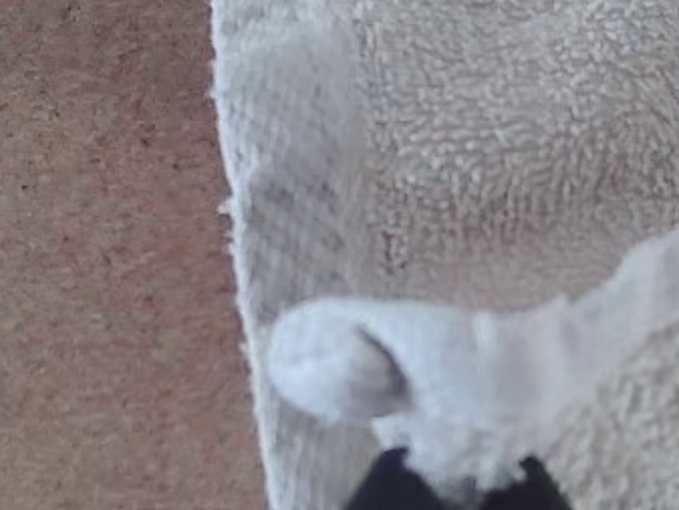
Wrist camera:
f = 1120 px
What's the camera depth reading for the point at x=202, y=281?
193 mm.
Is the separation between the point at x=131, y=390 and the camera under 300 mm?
Yes.
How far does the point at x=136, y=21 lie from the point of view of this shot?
189 mm.
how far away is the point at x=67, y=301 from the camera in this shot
195 mm.
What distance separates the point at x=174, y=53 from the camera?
189 mm.
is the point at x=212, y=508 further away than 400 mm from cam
No.
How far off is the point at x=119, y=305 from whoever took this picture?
195 mm.
